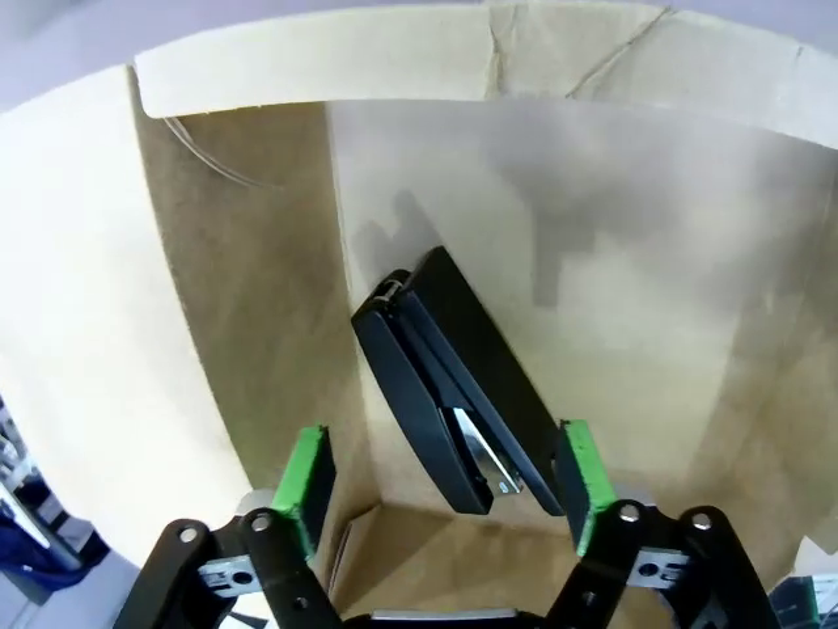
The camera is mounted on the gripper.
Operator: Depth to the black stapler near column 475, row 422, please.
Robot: About 17.6 centimeters.
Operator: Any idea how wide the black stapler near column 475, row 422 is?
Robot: About 5.4 centimeters.
